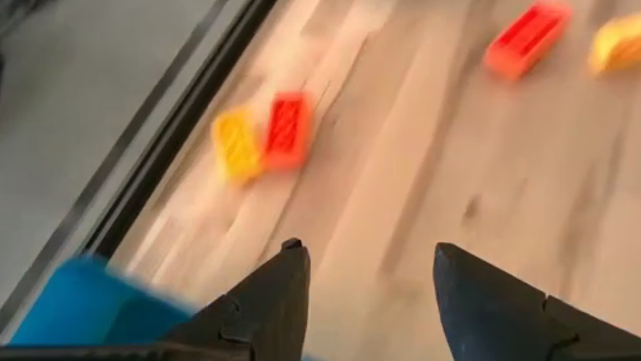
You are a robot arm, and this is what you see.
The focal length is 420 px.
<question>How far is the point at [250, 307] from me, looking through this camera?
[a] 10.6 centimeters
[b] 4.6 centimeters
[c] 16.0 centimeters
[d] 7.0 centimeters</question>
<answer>[d]</answer>
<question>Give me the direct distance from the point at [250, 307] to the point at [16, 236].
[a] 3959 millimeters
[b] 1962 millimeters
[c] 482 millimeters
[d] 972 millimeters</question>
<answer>[b]</answer>
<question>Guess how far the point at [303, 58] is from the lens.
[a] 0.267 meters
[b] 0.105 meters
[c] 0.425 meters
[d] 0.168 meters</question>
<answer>[c]</answer>
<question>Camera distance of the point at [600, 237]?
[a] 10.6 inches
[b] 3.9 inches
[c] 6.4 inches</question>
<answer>[a]</answer>
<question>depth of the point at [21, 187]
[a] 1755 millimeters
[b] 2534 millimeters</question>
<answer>[a]</answer>
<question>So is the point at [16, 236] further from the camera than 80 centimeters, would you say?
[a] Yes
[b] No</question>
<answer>[a]</answer>
